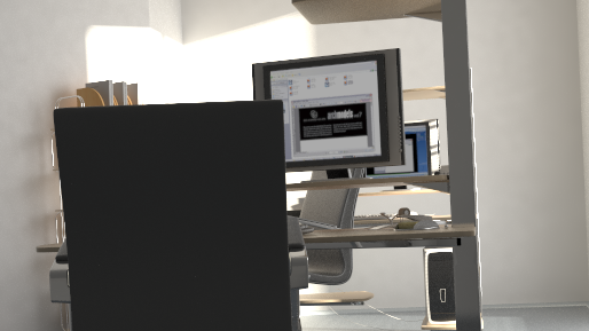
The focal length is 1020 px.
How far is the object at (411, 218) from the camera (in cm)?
310.7
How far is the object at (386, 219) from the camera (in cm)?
319.2
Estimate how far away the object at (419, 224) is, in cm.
291.0
